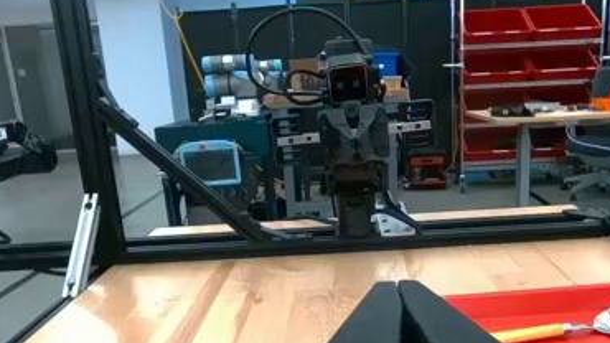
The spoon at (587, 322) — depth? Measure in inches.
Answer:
~19.0 in.
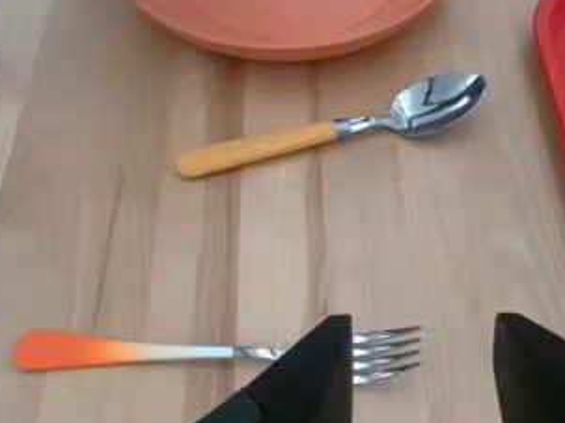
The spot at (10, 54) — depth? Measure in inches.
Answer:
~17.0 in.
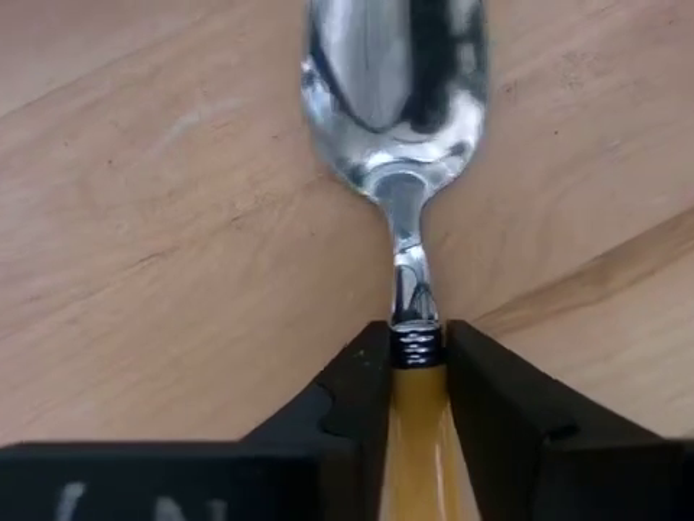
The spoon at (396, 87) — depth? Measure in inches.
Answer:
~4.0 in.
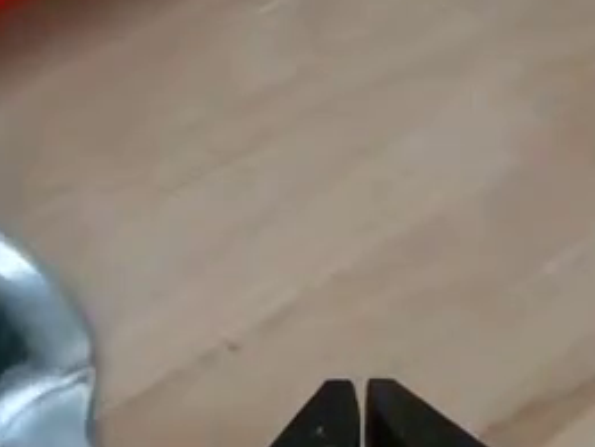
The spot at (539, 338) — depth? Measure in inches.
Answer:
~6.7 in.
